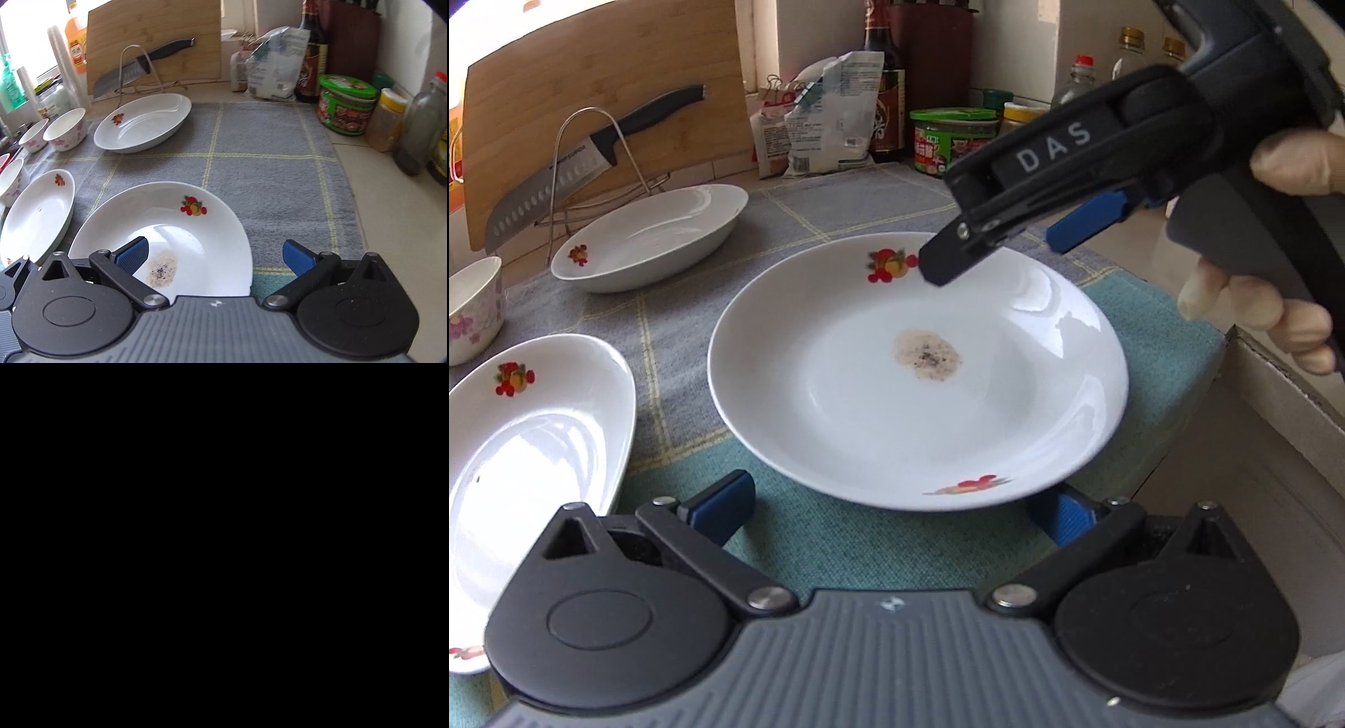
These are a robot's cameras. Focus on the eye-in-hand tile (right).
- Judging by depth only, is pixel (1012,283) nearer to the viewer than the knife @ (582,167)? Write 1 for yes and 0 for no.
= 1
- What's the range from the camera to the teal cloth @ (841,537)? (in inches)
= 5.5
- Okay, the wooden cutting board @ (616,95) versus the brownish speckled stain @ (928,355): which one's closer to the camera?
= brownish speckled stain
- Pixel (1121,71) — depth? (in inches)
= 14.1
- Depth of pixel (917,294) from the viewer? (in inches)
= 9.3
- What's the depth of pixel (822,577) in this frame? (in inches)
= 5.1
